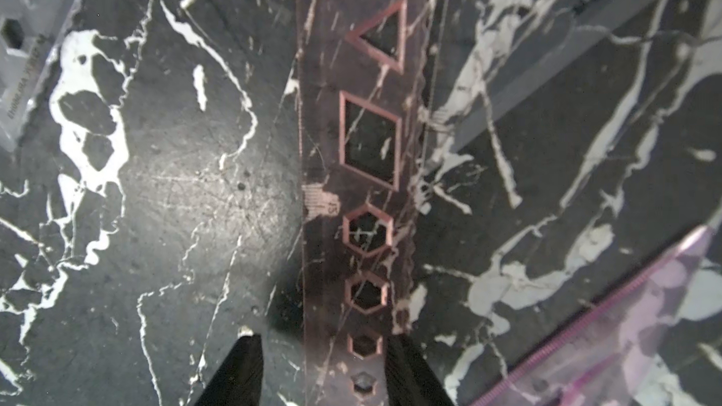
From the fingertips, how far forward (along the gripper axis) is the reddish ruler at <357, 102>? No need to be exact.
approx. 1 inch
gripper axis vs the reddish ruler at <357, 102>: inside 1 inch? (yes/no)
no
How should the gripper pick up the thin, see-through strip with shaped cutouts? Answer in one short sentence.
Grip it gently by its two long edges, since it is thin and lies flat.
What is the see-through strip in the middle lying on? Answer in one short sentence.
It is lying on a dark surface with white marble-like veins.
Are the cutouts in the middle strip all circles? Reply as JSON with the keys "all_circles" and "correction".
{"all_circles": false, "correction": "The cutouts have straight sides, including a triangle, a four-sided shape and hexagons."}
